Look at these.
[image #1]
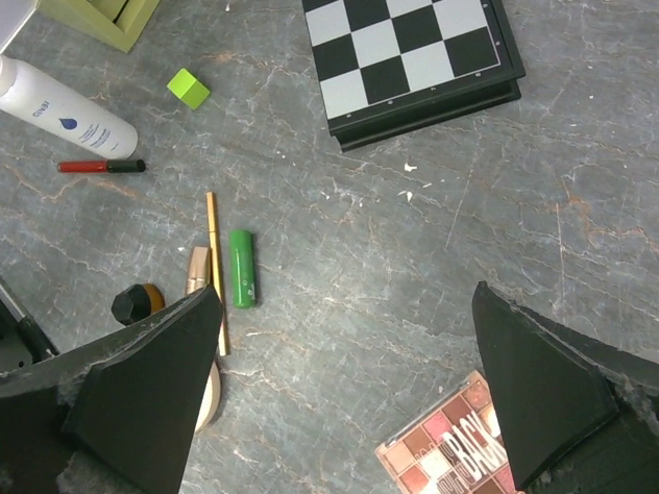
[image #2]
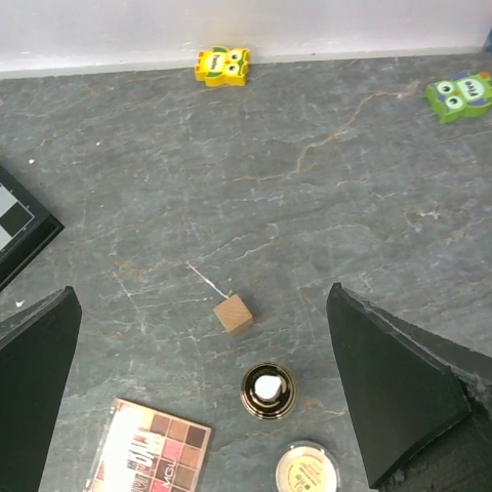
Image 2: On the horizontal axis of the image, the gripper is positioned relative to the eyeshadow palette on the right.
